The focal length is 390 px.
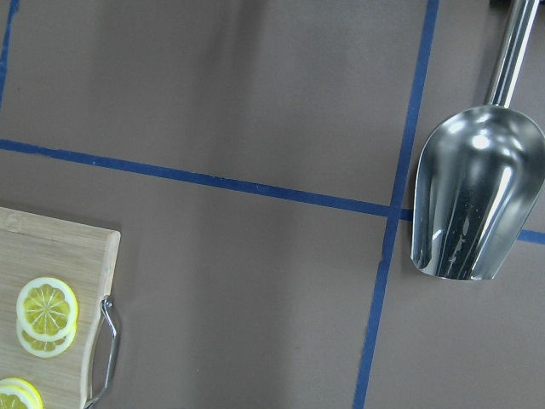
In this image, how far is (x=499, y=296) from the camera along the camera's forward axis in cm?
34.6

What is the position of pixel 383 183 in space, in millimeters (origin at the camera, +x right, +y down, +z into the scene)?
(99, -18, 355)

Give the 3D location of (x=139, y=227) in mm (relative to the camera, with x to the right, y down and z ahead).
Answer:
(-129, 23, 378)

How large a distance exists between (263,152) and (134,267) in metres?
0.165

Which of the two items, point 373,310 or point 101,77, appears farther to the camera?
point 101,77

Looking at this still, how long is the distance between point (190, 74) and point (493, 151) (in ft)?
0.896

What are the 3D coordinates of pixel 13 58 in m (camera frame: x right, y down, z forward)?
(-0.261, -0.145, 0.392)

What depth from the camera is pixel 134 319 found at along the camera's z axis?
378mm

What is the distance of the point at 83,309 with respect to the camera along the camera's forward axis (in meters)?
0.365

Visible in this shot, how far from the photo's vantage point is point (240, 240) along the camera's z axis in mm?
369

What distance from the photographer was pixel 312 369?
0.362 m

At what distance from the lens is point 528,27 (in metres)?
0.320

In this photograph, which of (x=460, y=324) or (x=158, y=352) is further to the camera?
(x=158, y=352)

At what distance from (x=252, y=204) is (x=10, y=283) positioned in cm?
24.1

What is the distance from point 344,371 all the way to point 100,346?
0.760 ft

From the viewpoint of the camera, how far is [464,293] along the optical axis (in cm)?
34.8

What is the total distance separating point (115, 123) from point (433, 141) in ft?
0.954

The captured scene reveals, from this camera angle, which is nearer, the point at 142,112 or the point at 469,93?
the point at 469,93

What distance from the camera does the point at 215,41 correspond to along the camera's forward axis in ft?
1.217

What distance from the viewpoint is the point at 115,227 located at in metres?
0.380

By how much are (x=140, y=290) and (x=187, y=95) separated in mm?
192
